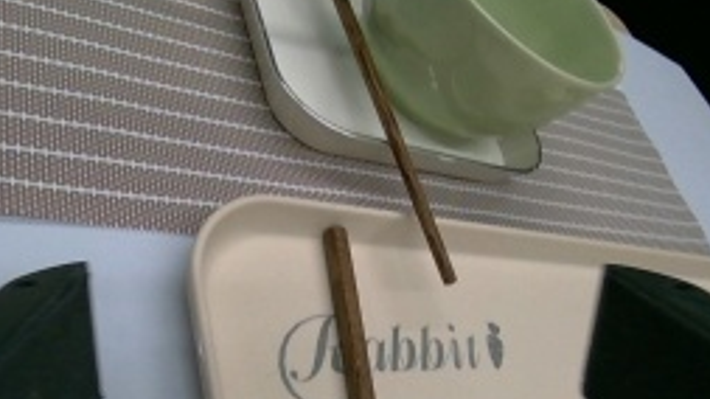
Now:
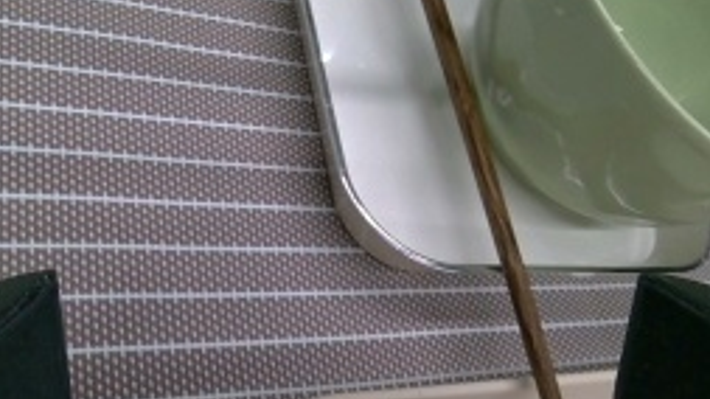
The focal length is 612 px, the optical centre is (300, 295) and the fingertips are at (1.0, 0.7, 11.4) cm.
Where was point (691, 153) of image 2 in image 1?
[507, 57]
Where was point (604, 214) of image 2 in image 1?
[460, 125]
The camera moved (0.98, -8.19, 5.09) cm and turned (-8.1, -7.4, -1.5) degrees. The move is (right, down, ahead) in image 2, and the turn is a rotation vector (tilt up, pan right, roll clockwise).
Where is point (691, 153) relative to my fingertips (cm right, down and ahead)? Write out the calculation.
Same point in image 1: (507, 57)
Lens distortion: small
Without the rotation = (507, 57) rotated by (8.1, 7.4, 1.5) degrees = (627, -59)
Disparity in y = -59 - 153 = -212 px
Pixels from centre = -59 - 295 = -354 px
Depth = (focal length * move down - pixels from centre * move ahead) / disparity = (612 * (-8.19) - (-354) * 5.09) / (-212) = (-5012.28 - (-1801.86)) / (-212) = -3210.42 / (-212) = 15.1 cm
Right of the camera: about 9.8 cm
Down from the camera: about -3.5 cm
Offset = (right, down, depth) - fingertips = (9.8, -3.5, 15.1) - (1.0, 0.7, 11.4) = (8.8, -4.2, 3.7) cm
Between the fingers? no
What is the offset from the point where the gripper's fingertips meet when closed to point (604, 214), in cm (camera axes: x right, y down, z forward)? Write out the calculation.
Same point in image 1: (460, 125)
Lens distortion: small
Without the rotation = (460, 125) rotated by (8.1, 7.4, 1.5) degrees = (565, 23)
Disparity in y = 23 - 214 = -191 px
Pixels from centre = 23 - 295 = -272 px
Depth = (focal length * move down - pixels from centre * move ahead) / disparity = (612 * (-8.19) - (-272) * 5.09) / (-191) = (-5012.28 - (-1384.48)) / (-191) = -3627.8 / (-191) = 19.0 cm
Right of the camera = (x - centre x) * depth / focal length = (604 - 300) * 19.0 / 612 = 9.4 cm
Down from the camera = (y - centre y) * depth / focal length = (214 - 295) * 19.0 / 612 = -2.5 cm
Offset = (right, down, depth) - fingertips = (9.4, -2.5, 19.0) - (1.0, 0.7, 11.4) = (8.4, -3.2, 7.6) cm
Between the fingers? no
